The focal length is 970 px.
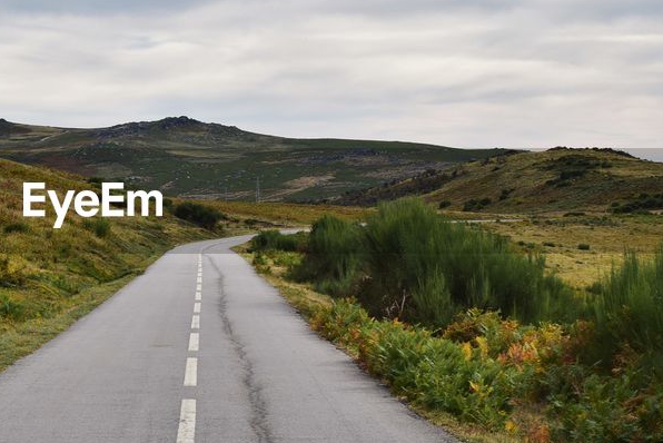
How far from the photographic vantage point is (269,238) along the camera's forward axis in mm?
57085

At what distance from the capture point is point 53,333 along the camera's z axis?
18282mm

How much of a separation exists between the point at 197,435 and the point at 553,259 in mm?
46993

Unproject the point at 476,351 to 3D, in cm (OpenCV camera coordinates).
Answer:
(228, 207, 1606)

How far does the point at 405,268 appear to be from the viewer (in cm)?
2426

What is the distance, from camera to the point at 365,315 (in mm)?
19808

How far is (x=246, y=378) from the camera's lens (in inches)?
513

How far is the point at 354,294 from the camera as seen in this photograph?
28.1 m

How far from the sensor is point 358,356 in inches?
609

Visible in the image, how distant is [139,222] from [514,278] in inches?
1998

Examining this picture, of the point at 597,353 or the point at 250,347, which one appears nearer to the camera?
the point at 597,353

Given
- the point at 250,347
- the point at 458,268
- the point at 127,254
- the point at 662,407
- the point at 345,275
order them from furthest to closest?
the point at 127,254 > the point at 345,275 > the point at 458,268 > the point at 250,347 > the point at 662,407

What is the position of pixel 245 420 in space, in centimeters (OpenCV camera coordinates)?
(-91, 207, 1012)

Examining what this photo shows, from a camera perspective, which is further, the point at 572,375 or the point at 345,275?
the point at 345,275

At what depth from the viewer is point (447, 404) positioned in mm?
11224

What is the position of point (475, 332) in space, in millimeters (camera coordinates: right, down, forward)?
(2631, 2056, 18644)

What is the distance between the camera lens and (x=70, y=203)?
57.9m

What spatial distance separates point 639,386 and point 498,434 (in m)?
1.52

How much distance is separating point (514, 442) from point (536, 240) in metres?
63.7

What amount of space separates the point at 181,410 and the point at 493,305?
12.7 meters

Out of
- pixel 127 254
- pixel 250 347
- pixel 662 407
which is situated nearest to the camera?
pixel 662 407

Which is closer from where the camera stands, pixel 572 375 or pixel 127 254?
pixel 572 375

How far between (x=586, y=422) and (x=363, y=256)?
1854 cm
